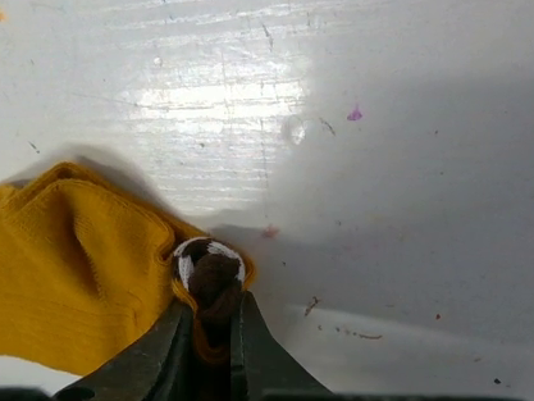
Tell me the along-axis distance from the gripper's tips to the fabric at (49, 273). 0.022 m
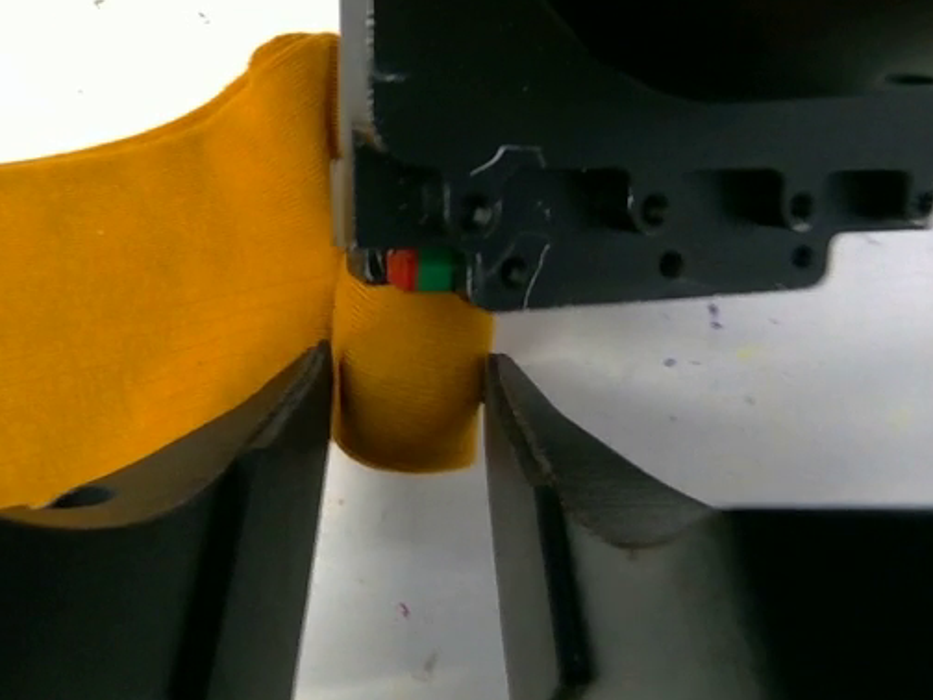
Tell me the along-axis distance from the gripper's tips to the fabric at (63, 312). 0.020 m
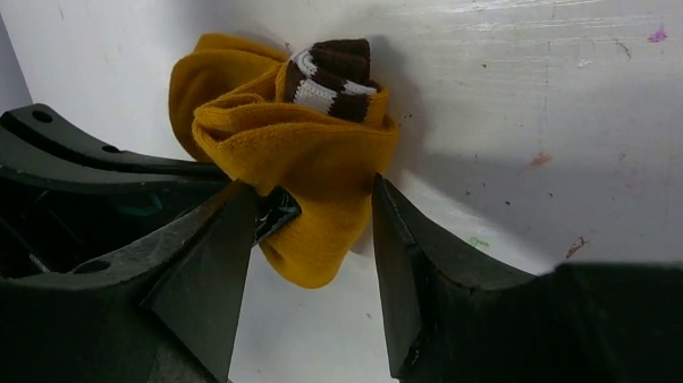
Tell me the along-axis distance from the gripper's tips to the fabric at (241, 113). 0.009 m
